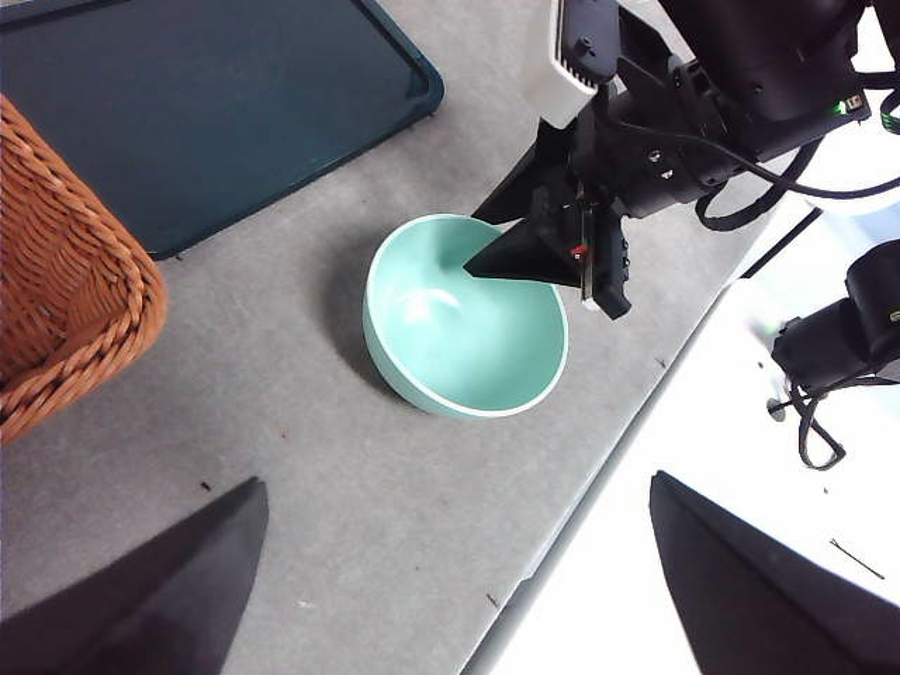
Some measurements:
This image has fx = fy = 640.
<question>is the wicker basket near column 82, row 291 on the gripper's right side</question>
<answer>no</answer>
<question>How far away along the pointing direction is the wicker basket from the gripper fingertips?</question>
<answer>Approximately 16 centimetres.</answer>
